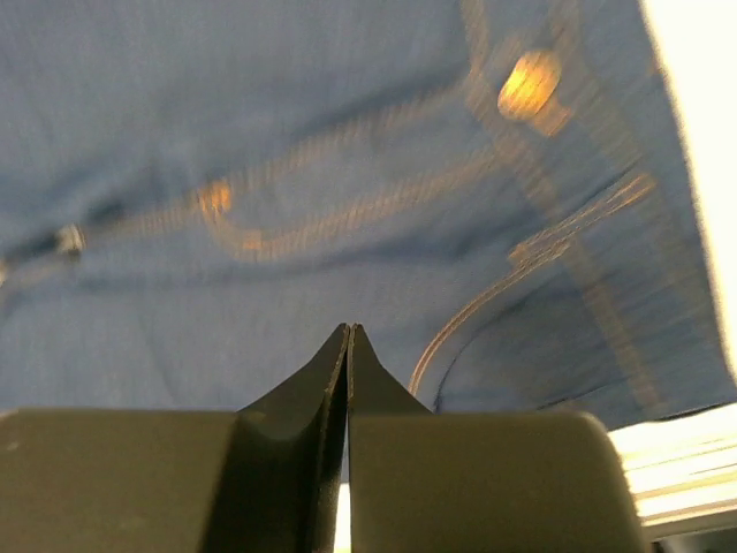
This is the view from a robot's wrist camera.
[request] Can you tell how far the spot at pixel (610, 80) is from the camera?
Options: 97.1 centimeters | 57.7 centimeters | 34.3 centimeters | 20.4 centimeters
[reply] 20.4 centimeters
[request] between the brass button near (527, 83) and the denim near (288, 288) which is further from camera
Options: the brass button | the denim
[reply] the denim
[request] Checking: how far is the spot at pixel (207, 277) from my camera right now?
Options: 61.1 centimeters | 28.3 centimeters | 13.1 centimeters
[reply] 28.3 centimeters
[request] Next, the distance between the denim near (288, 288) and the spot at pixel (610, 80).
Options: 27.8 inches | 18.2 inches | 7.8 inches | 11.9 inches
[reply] 7.8 inches
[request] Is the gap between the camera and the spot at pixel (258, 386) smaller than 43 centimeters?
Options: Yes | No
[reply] Yes
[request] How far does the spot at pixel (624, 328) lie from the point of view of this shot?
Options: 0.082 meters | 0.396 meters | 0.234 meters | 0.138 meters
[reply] 0.234 meters
